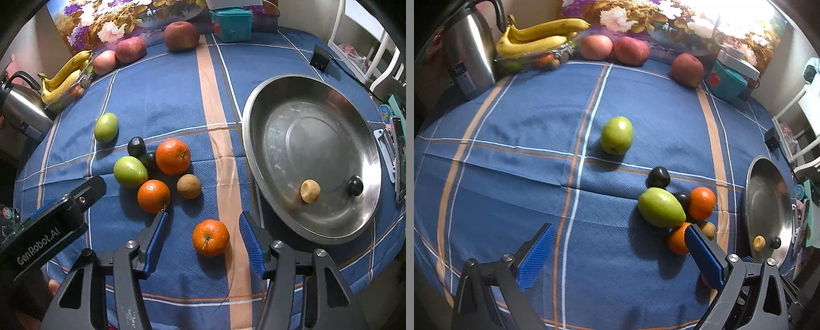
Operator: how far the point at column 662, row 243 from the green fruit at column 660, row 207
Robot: 5.2 centimeters
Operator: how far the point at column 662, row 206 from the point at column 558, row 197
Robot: 11.2 centimeters
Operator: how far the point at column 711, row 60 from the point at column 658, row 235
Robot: 43.5 centimeters
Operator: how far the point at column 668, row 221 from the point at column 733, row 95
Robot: 37.0 centimeters
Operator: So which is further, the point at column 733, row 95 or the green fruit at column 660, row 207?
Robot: The point at column 733, row 95
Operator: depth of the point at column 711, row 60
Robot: 26.5 centimeters
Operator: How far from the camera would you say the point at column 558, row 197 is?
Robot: 16.6 centimeters
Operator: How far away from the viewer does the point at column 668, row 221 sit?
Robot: 14.5 centimeters
